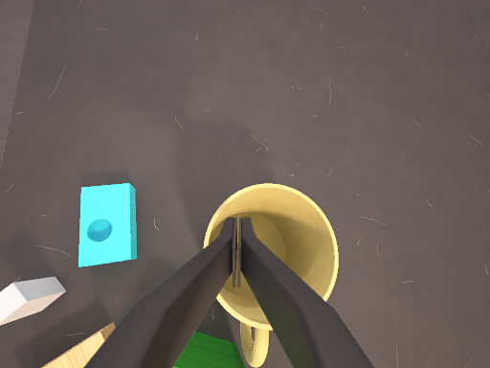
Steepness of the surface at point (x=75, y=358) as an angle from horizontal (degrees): 0
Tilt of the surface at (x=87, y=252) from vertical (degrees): 90
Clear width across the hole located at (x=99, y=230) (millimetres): 22
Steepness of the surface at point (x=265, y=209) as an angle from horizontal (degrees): 89
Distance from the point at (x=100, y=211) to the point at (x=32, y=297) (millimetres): 82
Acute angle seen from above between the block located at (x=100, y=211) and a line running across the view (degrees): 81
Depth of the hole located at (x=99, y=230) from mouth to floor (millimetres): 14
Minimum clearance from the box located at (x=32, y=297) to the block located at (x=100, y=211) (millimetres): 27
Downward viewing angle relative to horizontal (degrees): 70
